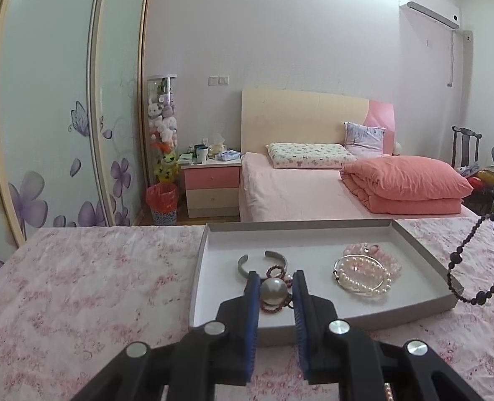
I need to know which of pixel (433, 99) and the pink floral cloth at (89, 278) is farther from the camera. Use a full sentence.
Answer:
Comparing pixel (433, 99) with the pink floral cloth at (89, 278), the object at greater depth is pixel (433, 99).
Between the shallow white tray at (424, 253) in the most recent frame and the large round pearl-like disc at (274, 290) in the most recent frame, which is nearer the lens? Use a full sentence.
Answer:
Between the large round pearl-like disc at (274, 290) in the most recent frame and the shallow white tray at (424, 253) in the most recent frame, the one closer to the camera is the large round pearl-like disc.
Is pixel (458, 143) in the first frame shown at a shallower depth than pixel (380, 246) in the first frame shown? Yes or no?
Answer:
No.
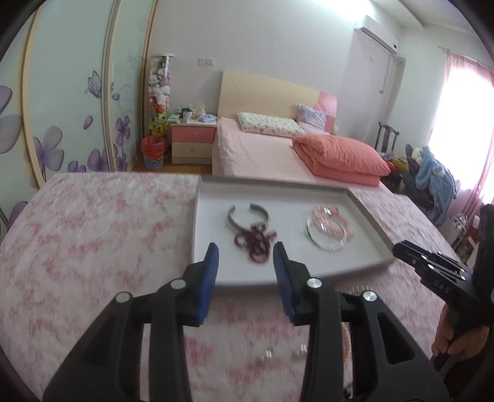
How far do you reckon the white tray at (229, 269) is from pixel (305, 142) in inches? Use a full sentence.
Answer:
The 3D distance between the white tray at (229, 269) and pixel (305, 142) comes to 55.0 inches.
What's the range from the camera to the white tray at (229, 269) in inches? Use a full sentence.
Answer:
From the lens, the white tray at (229, 269) is about 8.8 inches away.
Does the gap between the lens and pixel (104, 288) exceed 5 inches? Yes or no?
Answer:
Yes.
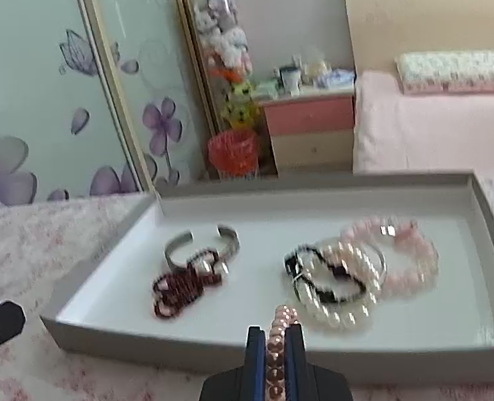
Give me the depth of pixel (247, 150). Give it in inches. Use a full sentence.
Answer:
The scene depth at pixel (247, 150) is 81.2 inches.
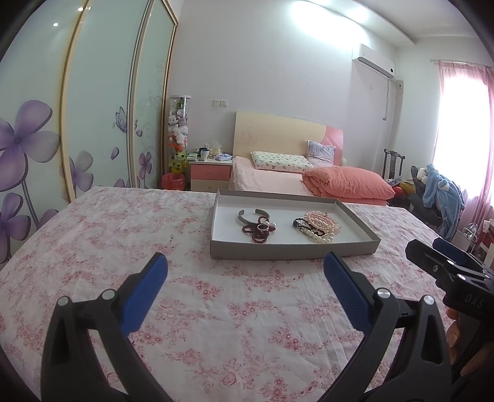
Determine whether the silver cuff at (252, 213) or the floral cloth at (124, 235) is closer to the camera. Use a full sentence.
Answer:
Of the silver cuff at (252, 213) and the floral cloth at (124, 235), the camera is closer to the floral cloth.
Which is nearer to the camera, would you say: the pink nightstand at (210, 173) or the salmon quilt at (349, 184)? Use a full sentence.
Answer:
Comparing how far the pink nightstand at (210, 173) and the salmon quilt at (349, 184) are from the camera, the nearer is the salmon quilt.
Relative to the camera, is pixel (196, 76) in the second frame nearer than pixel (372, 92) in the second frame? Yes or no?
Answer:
Yes.
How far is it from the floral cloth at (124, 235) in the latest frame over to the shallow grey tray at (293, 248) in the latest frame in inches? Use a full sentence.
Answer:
Measured in 3D, the distance from the floral cloth at (124, 235) in the latest frame to the shallow grey tray at (293, 248) in the latest frame is 11.8 inches.
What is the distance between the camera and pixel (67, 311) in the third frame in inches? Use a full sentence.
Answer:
The distance from the camera to pixel (67, 311) in the third frame is 12.0 inches.
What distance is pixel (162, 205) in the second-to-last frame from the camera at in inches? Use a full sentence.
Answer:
Pixel (162, 205) in the second-to-last frame lies at roughly 17.5 inches from the camera.
